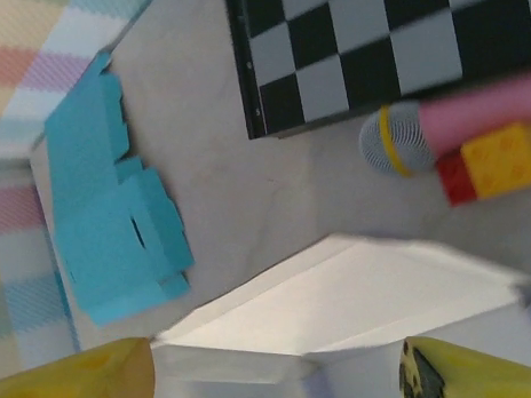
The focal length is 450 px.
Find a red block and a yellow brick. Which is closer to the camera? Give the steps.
Red block: pixel (460, 190), depth ≈ 29.2 cm
Yellow brick: pixel (508, 160), depth ≈ 23.7 cm
Depths: 23.7 < 29.2
Answer: yellow brick
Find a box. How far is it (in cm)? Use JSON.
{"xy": [279, 369], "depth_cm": 41.6}
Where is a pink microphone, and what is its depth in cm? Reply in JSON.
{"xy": [419, 132], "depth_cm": 28.2}
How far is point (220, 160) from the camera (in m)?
0.469
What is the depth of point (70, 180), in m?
0.640
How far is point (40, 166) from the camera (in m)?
0.773
